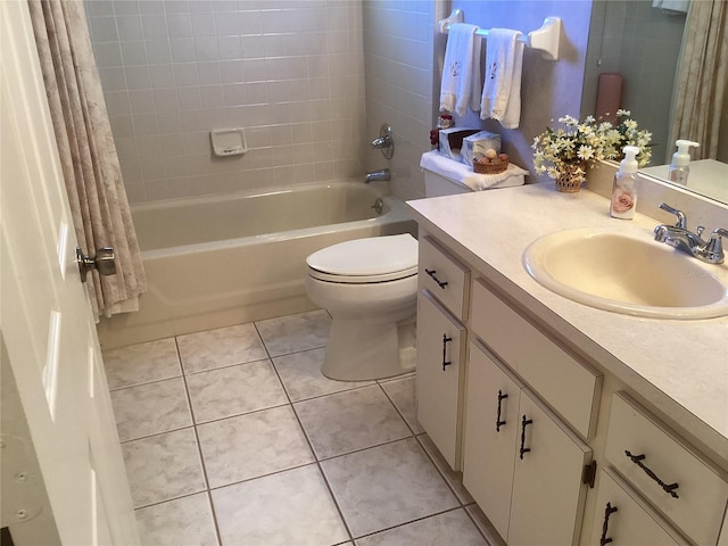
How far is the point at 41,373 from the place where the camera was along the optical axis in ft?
2.04

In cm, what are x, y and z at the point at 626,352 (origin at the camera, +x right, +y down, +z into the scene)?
(46, 14, 116)

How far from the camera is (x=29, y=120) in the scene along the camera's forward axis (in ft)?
3.05

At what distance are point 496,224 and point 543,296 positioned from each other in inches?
16.6

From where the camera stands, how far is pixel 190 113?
326 cm

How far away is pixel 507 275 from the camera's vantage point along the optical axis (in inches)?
57.5

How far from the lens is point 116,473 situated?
130 cm

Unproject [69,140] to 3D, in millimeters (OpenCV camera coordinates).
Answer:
(-1026, -462, 2318)

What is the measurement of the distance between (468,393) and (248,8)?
7.44 ft

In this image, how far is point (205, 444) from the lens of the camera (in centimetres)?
224

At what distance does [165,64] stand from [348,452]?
205 centimetres

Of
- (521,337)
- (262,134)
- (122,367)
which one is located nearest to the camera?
(521,337)

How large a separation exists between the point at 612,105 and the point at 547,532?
1180mm

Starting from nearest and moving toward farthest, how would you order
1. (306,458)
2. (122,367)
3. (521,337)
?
1. (521,337)
2. (306,458)
3. (122,367)

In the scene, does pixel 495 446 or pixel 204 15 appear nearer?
pixel 495 446

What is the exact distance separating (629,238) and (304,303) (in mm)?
1744

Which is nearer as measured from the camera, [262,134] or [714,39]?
[714,39]

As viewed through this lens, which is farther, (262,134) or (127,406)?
(262,134)

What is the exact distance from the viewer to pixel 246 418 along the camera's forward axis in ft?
7.75

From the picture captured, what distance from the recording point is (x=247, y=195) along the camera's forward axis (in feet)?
11.5

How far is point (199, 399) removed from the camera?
2479 mm

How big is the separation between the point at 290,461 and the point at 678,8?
170 cm

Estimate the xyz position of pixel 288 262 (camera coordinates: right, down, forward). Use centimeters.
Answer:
(-34, -5, 299)
